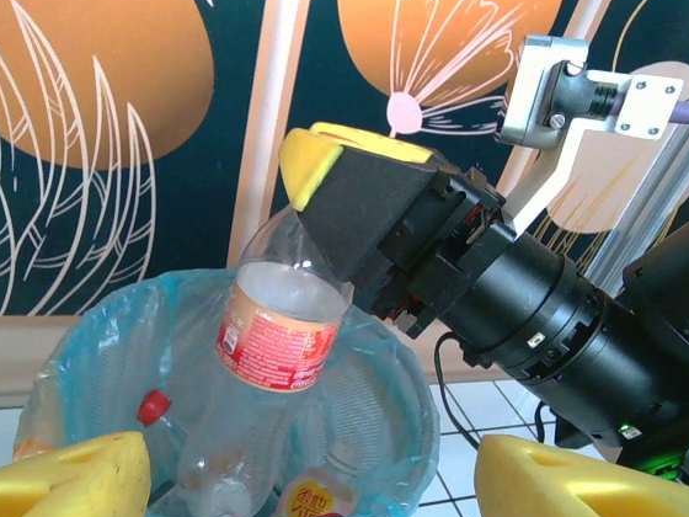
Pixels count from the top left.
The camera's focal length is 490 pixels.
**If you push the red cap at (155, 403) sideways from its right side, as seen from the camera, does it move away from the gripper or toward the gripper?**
away from the gripper

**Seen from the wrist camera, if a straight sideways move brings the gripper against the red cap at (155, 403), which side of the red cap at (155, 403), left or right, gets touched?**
right

